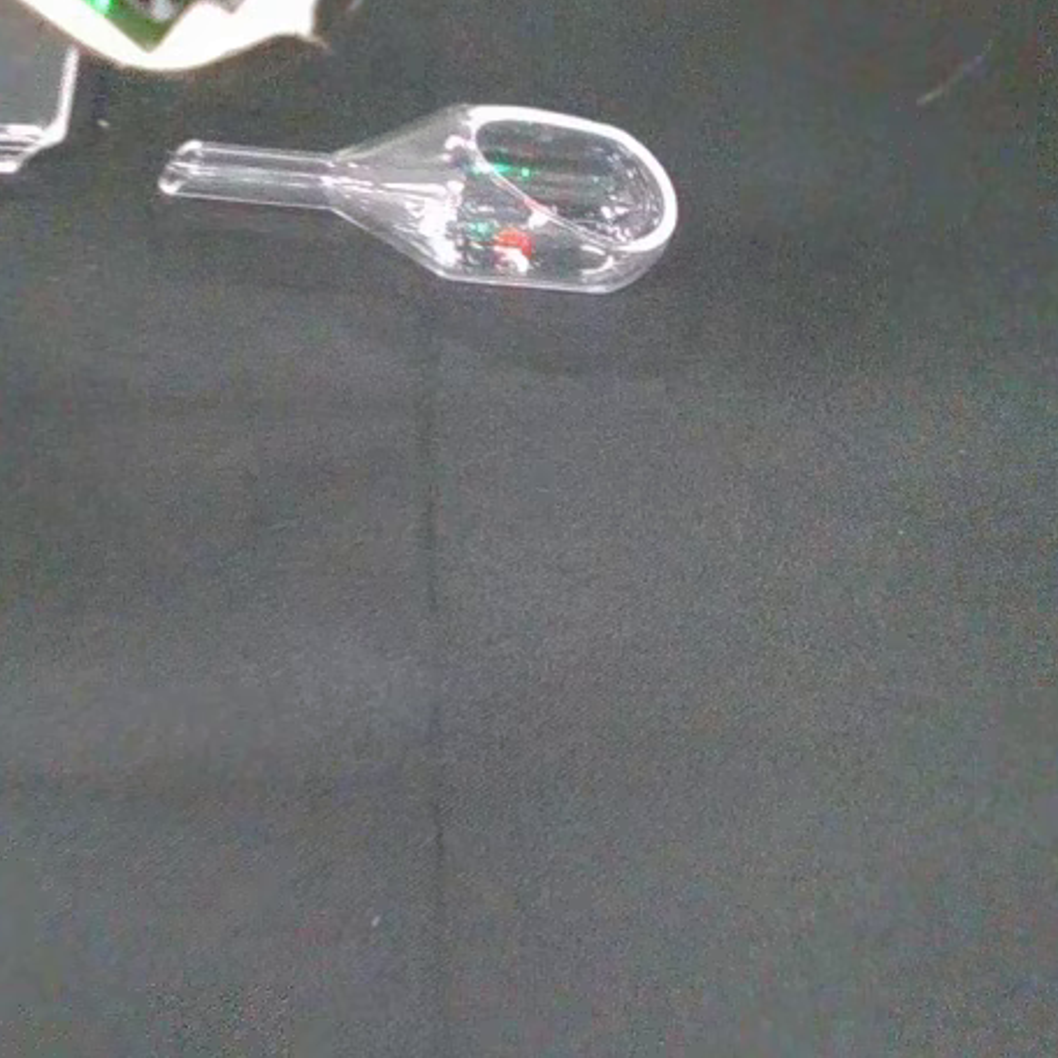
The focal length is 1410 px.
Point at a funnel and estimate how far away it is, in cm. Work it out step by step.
Position in the image: (523, 198)
Edges: (166, 169), (675, 209)
Apparent span = √((675 - 166)² + (209 - 169)²) = 511 px
Physical span ≈ 11.2 cm
Depth = focal length · physical span / apparent span = 1410 · 11.2 / 511 = 30.9 cm
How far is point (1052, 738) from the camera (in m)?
0.263
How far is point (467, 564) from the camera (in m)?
0.272
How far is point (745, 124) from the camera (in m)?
0.336
